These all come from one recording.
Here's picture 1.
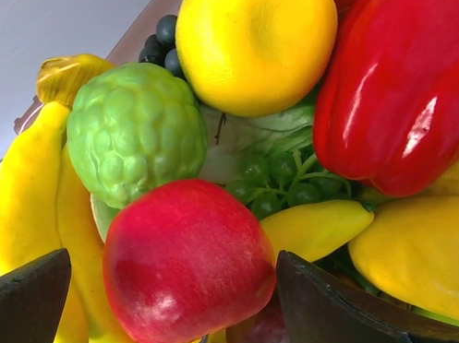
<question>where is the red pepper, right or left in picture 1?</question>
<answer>Right.</answer>
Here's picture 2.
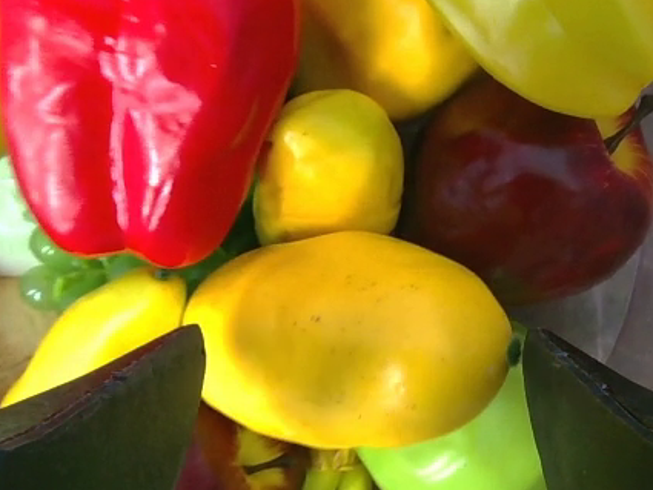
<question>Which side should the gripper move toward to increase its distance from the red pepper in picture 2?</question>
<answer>Right.</answer>
